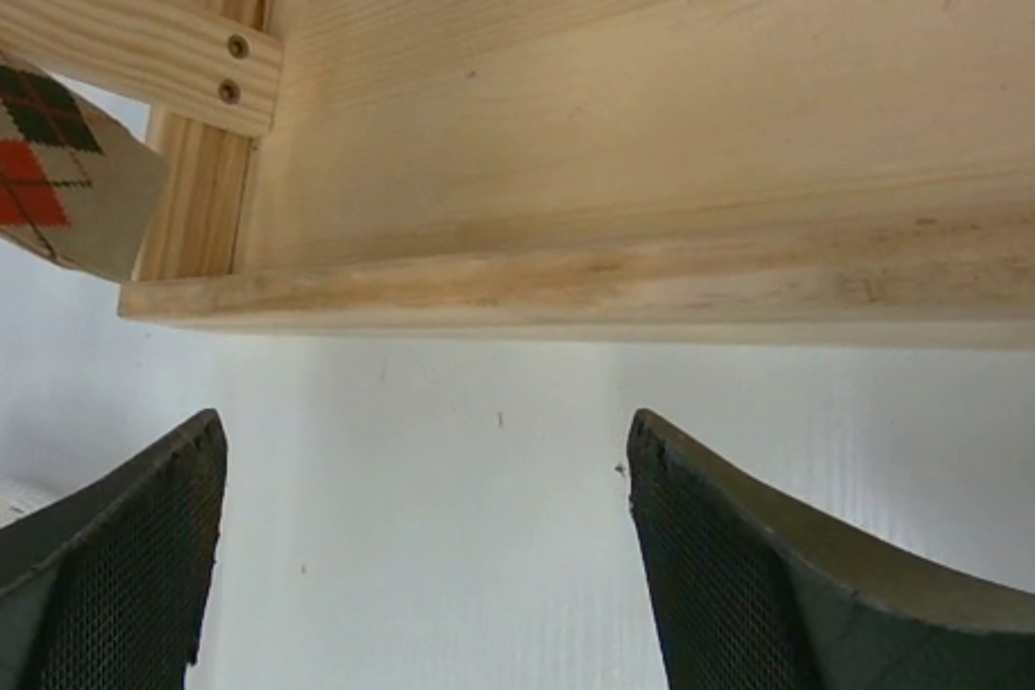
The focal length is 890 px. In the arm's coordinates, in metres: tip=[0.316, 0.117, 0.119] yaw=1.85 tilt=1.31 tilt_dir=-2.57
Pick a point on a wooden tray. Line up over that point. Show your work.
Wooden tray: pixel (704, 51)
Going straight down, the gripper lands at: (749, 482)
Gap right in the picture: about 0.006 m (measured in the arm's xy plane; from this camera angle, the point appears left of the landing spot)
Gap up in the picture: about 0.118 m
Picture right, in the arm's axes = (cos(yaw), sin(yaw)) = (cos(1.85), sin(1.85)) = (-0.276, 0.961)
Picture up, in the arm's axes = (-sin(yaw), cos(yaw)) = (-0.961, -0.276)
Move = gap right * picture right + gap up * picture up = 0.006 * (-0.276, 0.961) + 0.118 * (-0.961, -0.276) = (-0.115, -0.027) m
New position = tip + move = (0.316, 0.117) + (-0.115, -0.027) = (0.201, 0.090) m
Length of the move = sqrt((-0.115)^2 + (-0.027)^2) = 0.118 m
Lined up already (within 0.02 m)? 0.118 >= 0.02, so no
